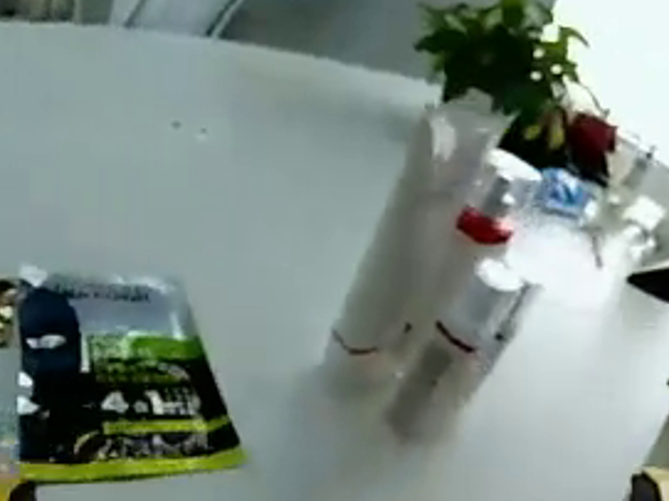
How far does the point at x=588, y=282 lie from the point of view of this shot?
667 mm.
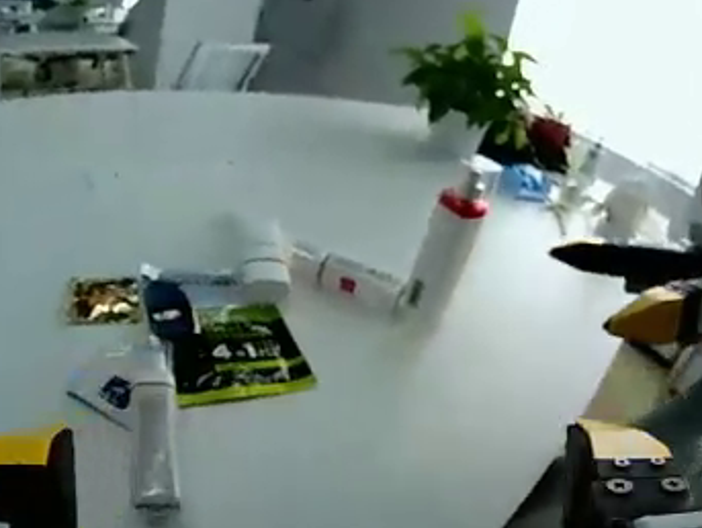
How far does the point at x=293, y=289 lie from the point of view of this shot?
417 mm.
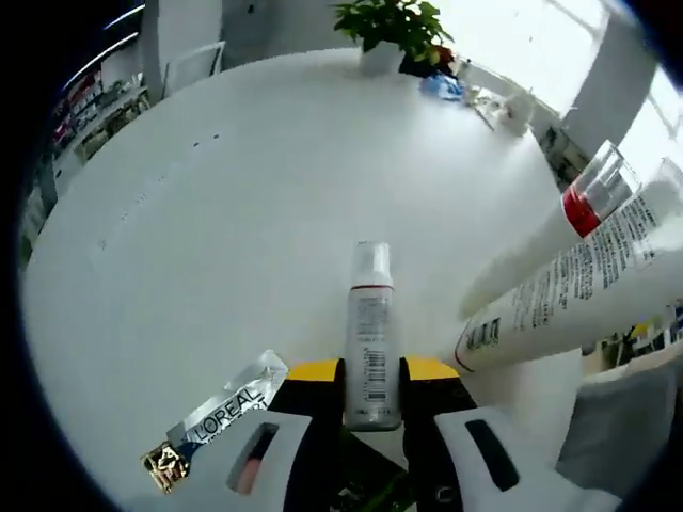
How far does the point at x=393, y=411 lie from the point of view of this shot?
86 mm.
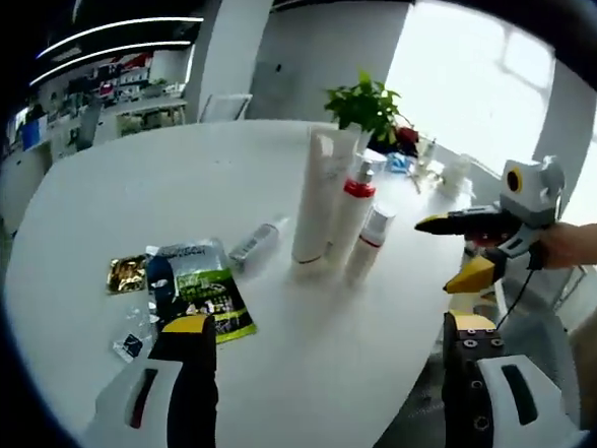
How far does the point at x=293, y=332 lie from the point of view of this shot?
212 mm.
